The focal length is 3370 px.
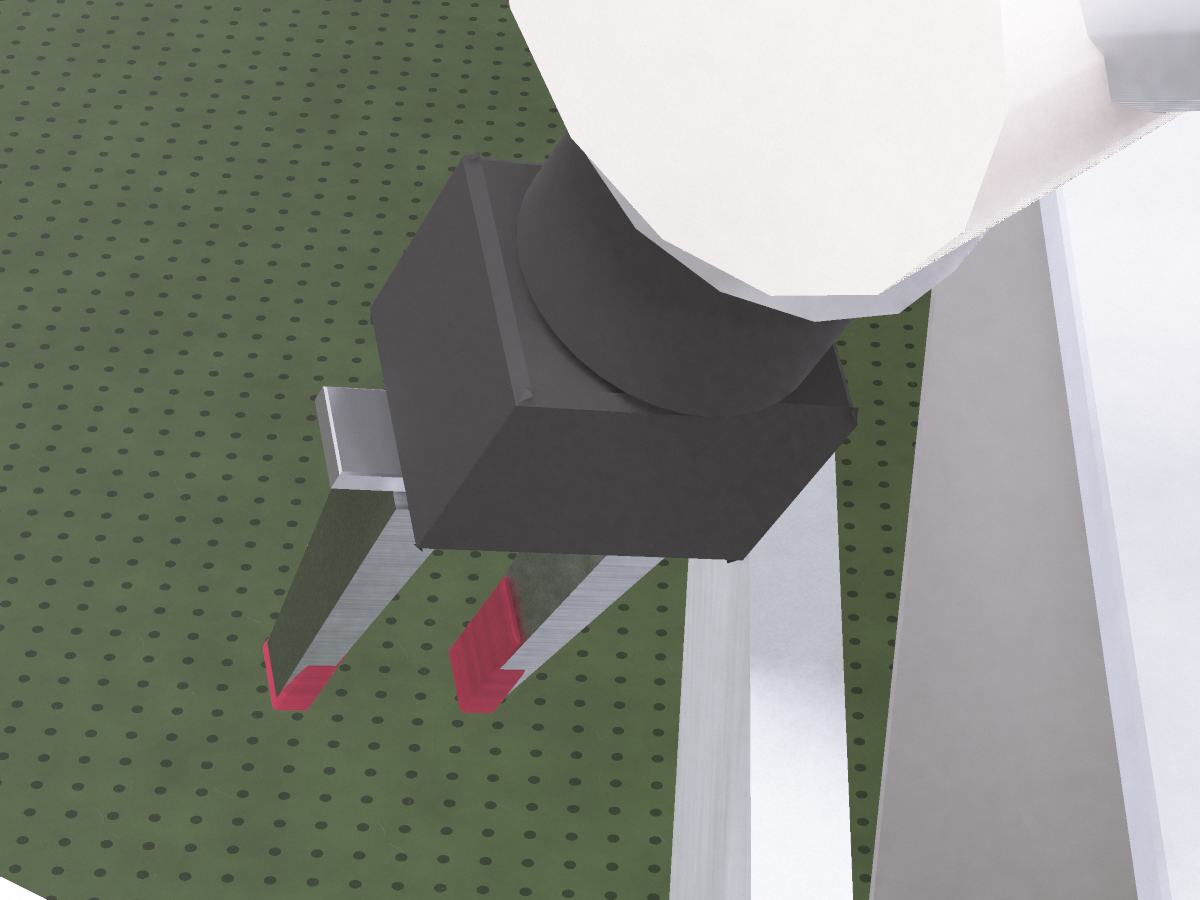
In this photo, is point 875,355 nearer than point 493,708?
No

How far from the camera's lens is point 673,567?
2252 mm

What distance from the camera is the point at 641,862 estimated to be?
2014 millimetres

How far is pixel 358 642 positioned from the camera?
7.142 ft

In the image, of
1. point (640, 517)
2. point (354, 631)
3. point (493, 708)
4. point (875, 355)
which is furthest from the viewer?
point (875, 355)

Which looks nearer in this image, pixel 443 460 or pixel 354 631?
pixel 443 460

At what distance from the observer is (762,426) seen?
0.62m

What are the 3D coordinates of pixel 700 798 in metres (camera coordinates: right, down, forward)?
(0.033, 0.115, 1.111)

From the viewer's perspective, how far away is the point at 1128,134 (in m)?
0.52

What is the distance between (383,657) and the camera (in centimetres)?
216.5

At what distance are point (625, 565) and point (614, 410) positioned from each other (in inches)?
3.55

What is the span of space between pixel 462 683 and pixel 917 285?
208mm

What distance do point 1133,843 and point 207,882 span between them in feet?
3.87

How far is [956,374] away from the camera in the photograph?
1.45 metres

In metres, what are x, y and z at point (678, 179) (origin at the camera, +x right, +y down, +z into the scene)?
(0.012, -0.042, 0.529)

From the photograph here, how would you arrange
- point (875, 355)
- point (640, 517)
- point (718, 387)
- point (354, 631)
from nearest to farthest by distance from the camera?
1. point (718, 387)
2. point (640, 517)
3. point (354, 631)
4. point (875, 355)

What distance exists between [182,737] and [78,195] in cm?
66.1

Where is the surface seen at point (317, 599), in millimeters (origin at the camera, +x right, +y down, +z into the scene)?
(-58, 31, 695)

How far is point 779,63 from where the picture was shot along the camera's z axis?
0.50 m

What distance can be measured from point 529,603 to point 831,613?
0.226 ft

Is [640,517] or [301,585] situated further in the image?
[301,585]

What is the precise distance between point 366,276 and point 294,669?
183.8 centimetres

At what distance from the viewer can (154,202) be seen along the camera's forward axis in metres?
2.61
